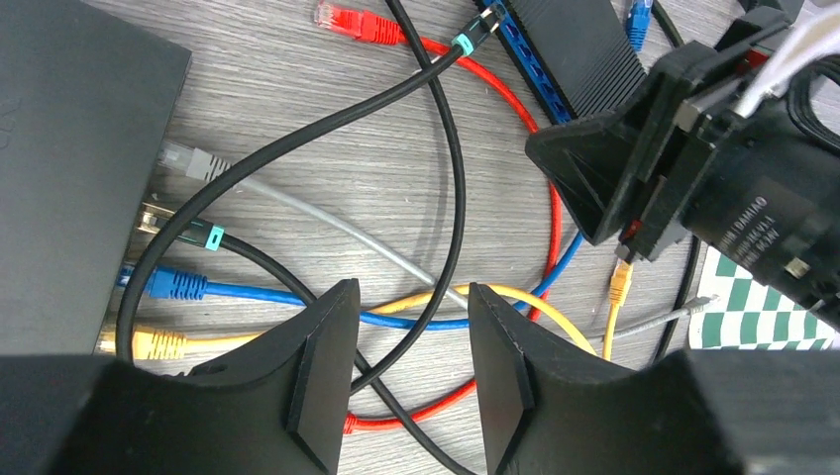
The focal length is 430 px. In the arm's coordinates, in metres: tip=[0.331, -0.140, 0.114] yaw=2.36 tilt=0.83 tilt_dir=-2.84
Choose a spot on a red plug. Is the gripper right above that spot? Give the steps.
Red plug: at (360, 25)
Spot straight below the gripper: (329, 244)
Error right in the image ~ 0.015 m
Error up in the image ~ 0.114 m
Image right, in the arm's axes = (cos(yaw), sin(yaw)) = (cos(2.36), sin(2.36)) = (-0.710, 0.704)
Image up, in the arm's axes = (-sin(yaw), cos(yaw)) = (-0.704, -0.710)
Move = error right * image right + error up * image up = 0.015 * (-0.710, 0.704) + 0.114 * (-0.704, -0.710) = (-0.091, -0.070) m
Goal = tip + move = (0.331, -0.140) + (-0.091, -0.070) = (0.240, -0.210) m
Length of the move = sqrt((-0.091)**2 + (-0.070)**2) = 0.115 m
Lined up (within 0.02 m)? 0.115 >= 0.02, so no
